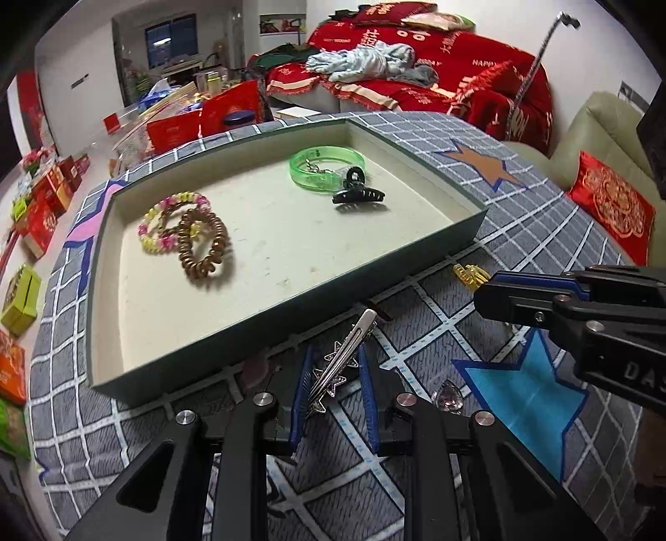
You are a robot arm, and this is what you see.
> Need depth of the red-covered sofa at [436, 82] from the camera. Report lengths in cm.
113.3 centimeters
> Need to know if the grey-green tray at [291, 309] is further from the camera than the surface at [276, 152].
no
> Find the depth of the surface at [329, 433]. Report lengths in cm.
11.1 centimeters
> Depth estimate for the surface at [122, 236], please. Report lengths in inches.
7.4 inches
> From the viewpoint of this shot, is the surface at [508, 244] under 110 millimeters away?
no
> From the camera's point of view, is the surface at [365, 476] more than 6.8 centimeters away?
yes
